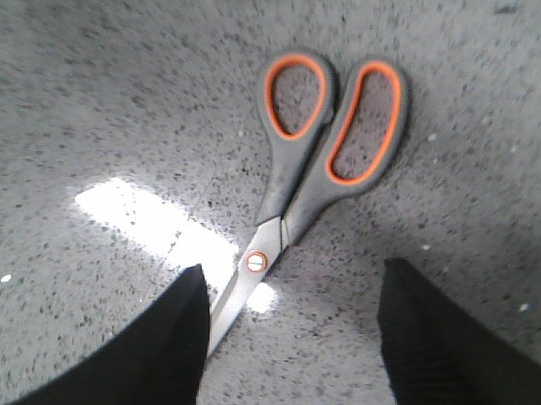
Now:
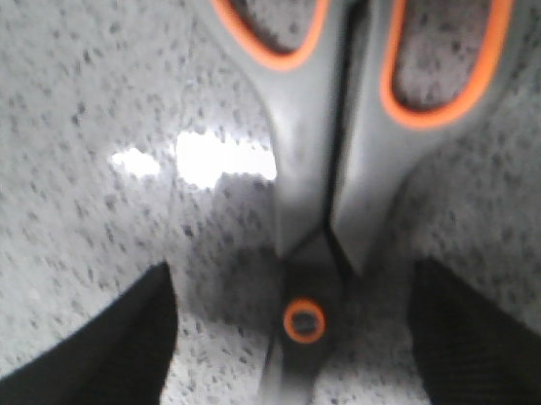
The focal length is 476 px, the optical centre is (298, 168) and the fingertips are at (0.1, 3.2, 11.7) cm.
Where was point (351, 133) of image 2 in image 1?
[306, 178]
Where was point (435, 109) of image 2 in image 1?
[347, 179]
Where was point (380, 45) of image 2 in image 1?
[331, 143]
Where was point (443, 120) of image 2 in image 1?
[348, 183]
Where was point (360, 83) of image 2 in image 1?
[317, 157]
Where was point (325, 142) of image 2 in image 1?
[294, 178]
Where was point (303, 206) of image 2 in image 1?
[274, 204]
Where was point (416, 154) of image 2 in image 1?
[332, 195]
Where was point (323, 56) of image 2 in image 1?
[304, 140]
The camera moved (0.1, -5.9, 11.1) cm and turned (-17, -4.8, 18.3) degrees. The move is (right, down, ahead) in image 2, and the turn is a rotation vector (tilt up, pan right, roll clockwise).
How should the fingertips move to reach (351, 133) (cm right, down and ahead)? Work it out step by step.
In image 1: (306, 178)
Lens distortion: small
Corrected for the turn = (306, 178) rotated by (17, 4.8, -18.3) degrees = (326, 26)
Shift in y = 26 - 133 = -107 px
Pixels from centre = 26 - 168 = -142 px
Depth = (focal length * move down - pixels from centre * move ahead) / shift = (476 * (-5.9) - (-142) * 11.1) / (-107) = (-2808.4 - (-1576.2)) / (-107) = -1232.2 / (-107) = 11.5 cm
Right of the camera = (x - centre x) * depth / focal length = (351 - 298) * 11.5 / 476 = 1.3 cm
Down from the camera = (y - centre y) * depth / focal length = (133 - 168) * 11.5 / 476 = -0.8 cm
Offset = (right, down, depth) - fingertips = (1.3, -0.8, 11.5) - (0.1, 3.2, 11.7) = (1.2, -4.0, -0.2) cm
If I closed now, would that point be between the fingertips? no
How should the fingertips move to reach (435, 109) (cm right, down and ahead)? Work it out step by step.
In image 1: (347, 179)
Lens distortion: small
Corrected for the turn = (347, 179) rotated by (17, 4.8, -18.3) degrees = (368, 12)
Shift in y = 12 - 109 = -97 px
Pixels from centre = 12 - 168 = -156 px
Depth = (focal length * move down - pixels from centre * move ahead) / shift = (476 * (-5.9) - (-156) * 11.1) / (-97) = (-2808.4 - (-1731.6)) / (-97) = -1076.8 / (-97) = 11.1 cm
Right of the camera = (x - centre x) * depth / focal length = (435 - 298) * 11.1 / 476 = 3.2 cm
Down from the camera = (y - centre y) * depth / focal length = (109 - 168) * 11.1 / 476 = -1.4 cm
Offset = (right, down, depth) - fingertips = (3.2, -1.4, 11.1) - (0.1, 3.2, 11.7) = (3.1, -4.6, -0.6) cm
If I closed now, would that point be between the fingertips? no
